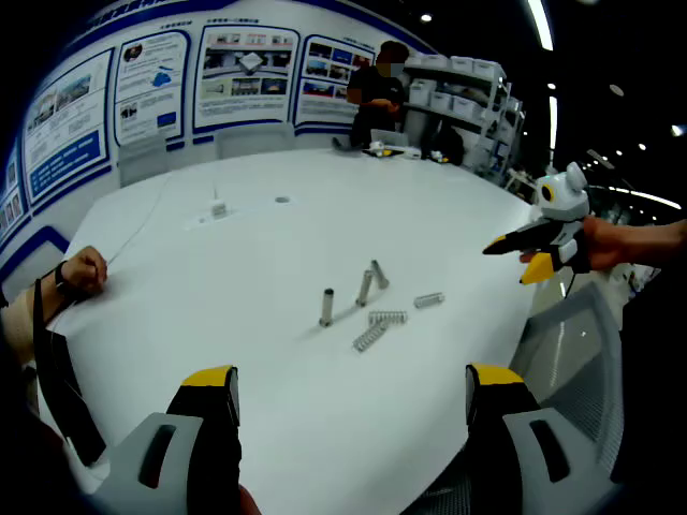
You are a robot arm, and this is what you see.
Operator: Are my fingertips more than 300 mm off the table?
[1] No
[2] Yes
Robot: [1]
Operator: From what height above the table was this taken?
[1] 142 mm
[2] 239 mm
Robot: [2]
